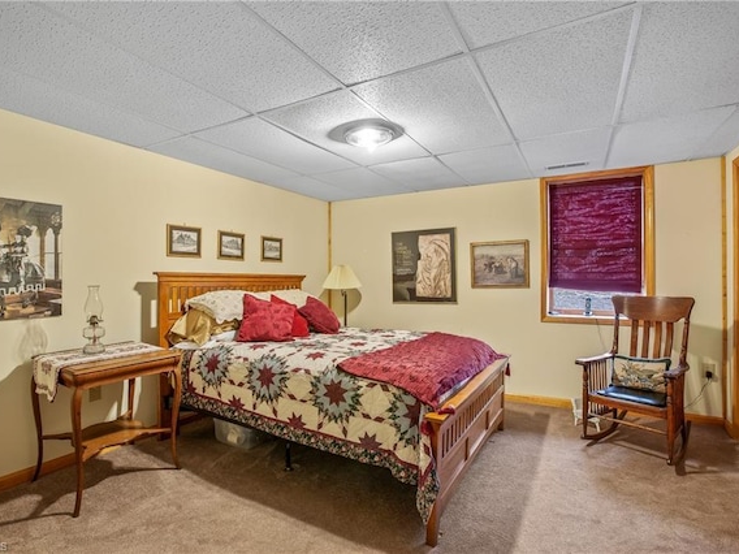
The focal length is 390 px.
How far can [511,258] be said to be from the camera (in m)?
4.20

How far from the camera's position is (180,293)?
3390 mm

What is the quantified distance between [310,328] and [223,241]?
1211mm

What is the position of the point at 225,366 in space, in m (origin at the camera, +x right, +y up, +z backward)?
(-1.04, -0.64, -2.84)

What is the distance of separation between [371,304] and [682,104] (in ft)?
11.6

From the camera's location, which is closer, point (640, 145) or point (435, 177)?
point (640, 145)

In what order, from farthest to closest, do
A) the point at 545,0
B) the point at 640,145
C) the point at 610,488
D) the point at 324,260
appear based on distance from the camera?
the point at 324,260 > the point at 640,145 > the point at 610,488 > the point at 545,0

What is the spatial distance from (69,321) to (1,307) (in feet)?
1.25

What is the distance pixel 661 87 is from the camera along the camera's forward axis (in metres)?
2.13

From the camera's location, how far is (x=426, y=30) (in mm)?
1653

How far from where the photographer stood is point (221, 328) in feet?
10.6

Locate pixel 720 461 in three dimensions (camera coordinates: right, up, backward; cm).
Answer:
(243, -128, -275)

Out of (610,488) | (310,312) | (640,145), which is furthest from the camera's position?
(310,312)

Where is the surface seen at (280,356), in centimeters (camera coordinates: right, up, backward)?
(-61, -55, -268)

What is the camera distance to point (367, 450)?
7.27 ft

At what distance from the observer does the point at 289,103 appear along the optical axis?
7.73 feet

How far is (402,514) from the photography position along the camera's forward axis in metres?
2.18

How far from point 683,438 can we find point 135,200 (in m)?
4.65

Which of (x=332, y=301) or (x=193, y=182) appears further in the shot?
(x=332, y=301)

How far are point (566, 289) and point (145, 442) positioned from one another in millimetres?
4113

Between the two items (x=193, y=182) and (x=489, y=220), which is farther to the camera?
(x=489, y=220)

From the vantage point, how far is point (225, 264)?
3.91m

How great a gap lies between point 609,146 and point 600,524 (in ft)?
8.68
